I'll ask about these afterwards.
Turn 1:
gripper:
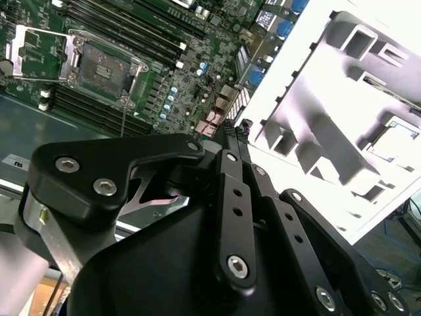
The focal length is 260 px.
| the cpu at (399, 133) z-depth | 14.4 in |
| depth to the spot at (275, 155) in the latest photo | 16.3 in |
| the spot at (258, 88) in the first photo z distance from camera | 7.5 in |
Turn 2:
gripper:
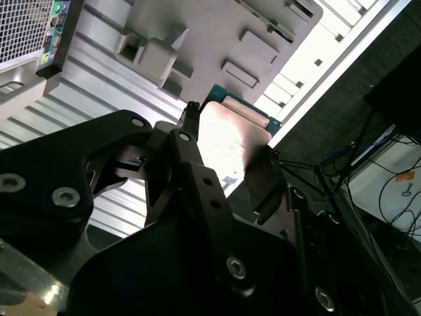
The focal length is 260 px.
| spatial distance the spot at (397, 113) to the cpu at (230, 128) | 48.4 in |
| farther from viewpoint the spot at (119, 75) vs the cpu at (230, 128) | the spot at (119, 75) |
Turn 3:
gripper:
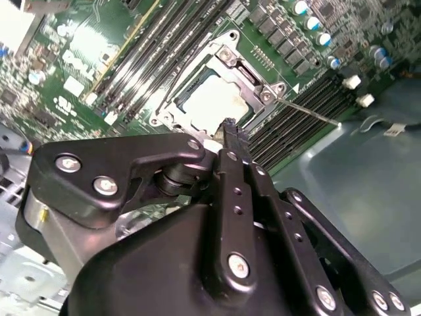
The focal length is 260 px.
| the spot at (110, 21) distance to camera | 7.3 in |
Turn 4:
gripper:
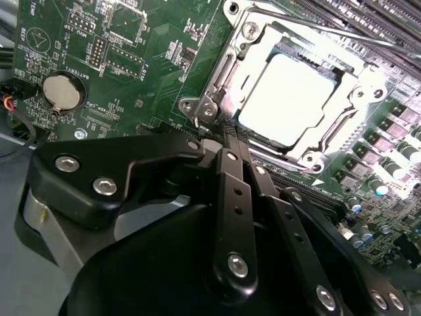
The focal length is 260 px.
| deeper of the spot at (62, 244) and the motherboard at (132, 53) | the motherboard at (132, 53) |
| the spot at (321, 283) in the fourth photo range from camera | 2.7 in |
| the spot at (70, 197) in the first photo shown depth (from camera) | 2.7 in |
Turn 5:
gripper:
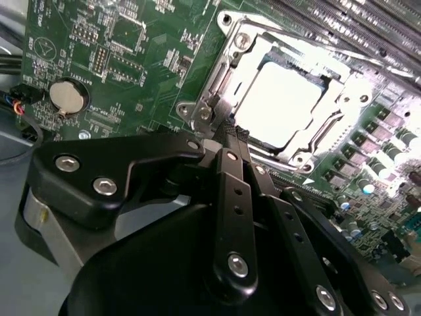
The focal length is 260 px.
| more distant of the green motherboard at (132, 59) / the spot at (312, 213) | the green motherboard at (132, 59) |
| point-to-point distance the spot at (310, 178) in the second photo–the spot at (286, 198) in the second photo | 55.2 in |
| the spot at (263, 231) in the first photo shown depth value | 3.6 in |
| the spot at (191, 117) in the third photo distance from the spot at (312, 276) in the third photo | 6.5 in |
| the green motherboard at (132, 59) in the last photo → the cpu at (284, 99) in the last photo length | 3.5 in |
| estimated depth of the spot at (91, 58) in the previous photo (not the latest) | 5.5 in |
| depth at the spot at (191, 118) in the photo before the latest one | 6.1 in |
